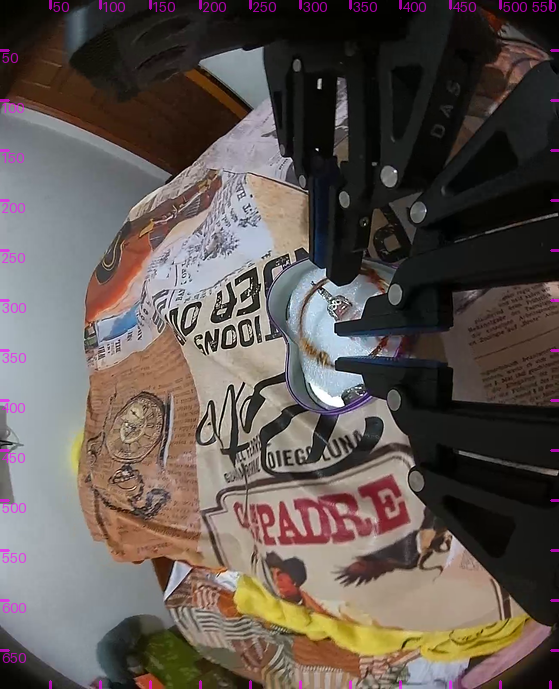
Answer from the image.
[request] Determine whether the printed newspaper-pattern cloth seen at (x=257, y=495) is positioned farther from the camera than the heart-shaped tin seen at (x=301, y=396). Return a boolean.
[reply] true
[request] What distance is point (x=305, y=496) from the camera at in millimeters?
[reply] It's 159 millimetres away.
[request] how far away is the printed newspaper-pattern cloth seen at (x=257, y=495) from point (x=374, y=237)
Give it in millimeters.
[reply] Best guess: 214 millimetres.
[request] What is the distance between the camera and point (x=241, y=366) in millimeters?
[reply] 211 millimetres or so.
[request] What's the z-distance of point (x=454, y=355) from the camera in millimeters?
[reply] 135 millimetres, roughly.
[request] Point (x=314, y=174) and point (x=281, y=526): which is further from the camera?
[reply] Point (x=281, y=526) is deeper.
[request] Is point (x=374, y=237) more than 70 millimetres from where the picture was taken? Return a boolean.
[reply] true
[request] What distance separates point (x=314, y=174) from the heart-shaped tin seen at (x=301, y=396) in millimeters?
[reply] About 123 millimetres apart.
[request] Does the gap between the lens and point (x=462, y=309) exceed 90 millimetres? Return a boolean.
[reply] true
